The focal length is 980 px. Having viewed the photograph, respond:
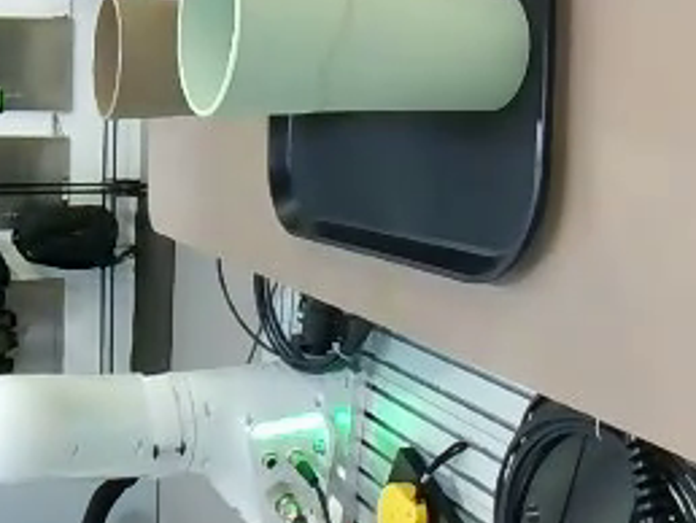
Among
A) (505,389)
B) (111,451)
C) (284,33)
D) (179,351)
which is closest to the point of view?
(284,33)

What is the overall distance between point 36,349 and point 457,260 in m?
4.04

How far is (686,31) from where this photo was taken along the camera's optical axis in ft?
1.27

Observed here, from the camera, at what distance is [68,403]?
0.90m

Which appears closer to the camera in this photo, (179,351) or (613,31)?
(613,31)

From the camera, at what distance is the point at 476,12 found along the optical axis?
47.1 centimetres

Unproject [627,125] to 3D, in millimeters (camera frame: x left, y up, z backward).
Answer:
(-125, 61, -424)

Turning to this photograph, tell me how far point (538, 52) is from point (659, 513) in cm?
27.8

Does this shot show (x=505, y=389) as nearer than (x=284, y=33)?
No

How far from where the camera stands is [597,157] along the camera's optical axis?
0.44m

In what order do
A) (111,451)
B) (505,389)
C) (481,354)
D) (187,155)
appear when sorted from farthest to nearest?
(187,155)
(111,451)
(505,389)
(481,354)

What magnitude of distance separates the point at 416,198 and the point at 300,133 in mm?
175

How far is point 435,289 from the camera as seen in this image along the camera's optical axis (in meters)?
0.57

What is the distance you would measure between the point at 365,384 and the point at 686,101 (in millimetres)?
607

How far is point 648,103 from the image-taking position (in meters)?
0.41

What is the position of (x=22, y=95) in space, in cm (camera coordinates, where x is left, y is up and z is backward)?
(142.4, 75.9, -415.4)

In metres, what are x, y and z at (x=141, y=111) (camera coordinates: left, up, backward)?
(0.132, 0.099, -0.625)

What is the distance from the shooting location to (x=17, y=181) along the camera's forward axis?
4198mm

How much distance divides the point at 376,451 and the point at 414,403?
0.285 feet

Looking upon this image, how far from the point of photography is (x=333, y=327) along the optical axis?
0.97m

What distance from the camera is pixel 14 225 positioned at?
405.3 cm

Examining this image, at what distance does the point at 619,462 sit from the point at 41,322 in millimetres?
3988

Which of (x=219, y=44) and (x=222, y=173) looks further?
(x=222, y=173)
